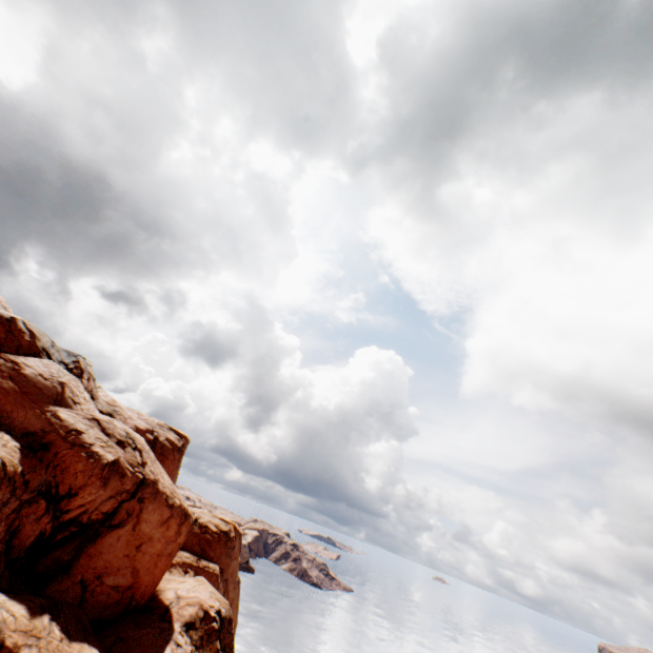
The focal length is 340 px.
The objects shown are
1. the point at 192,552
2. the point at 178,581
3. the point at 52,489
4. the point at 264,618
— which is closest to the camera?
the point at 52,489

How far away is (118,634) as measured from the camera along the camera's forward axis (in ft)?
79.4

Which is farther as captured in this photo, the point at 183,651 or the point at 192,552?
the point at 192,552

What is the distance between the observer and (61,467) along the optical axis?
74.6 ft

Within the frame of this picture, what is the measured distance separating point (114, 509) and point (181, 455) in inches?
535

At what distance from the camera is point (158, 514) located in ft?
95.2

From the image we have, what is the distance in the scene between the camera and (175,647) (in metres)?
24.2

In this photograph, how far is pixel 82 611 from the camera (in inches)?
832

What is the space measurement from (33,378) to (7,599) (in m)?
14.5

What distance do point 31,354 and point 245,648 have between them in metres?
66.5

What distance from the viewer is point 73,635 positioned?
60.1 feet

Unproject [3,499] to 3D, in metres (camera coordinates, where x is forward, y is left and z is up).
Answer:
(19.03, 18.49, -9.90)

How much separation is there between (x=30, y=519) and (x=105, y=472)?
15.6ft

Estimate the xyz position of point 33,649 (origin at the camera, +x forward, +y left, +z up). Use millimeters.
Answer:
(15433, 13558, -14869)

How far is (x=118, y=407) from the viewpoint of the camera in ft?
114

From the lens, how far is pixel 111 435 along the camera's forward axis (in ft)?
92.1

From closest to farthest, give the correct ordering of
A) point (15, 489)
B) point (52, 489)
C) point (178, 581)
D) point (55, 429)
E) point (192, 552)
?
point (15, 489) → point (52, 489) → point (55, 429) → point (178, 581) → point (192, 552)

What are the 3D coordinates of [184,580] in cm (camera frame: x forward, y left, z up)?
(3338, 1415, -2520)

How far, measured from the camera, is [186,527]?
103ft

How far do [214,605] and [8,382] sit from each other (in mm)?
25500

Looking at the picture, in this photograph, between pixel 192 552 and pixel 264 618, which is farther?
pixel 264 618

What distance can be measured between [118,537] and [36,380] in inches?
538
